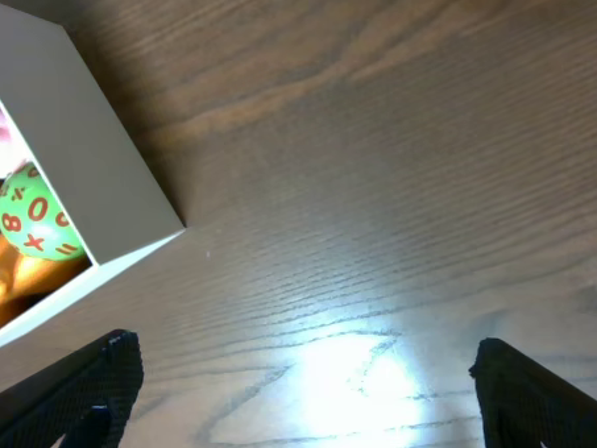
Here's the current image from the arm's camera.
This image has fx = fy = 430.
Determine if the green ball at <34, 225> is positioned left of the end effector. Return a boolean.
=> True
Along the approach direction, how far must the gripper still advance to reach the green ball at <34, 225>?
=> Roughly 155 mm.
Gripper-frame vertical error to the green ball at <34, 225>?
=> 43 mm down.
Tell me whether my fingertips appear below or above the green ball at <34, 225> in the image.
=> Below.
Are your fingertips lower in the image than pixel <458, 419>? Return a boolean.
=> False.
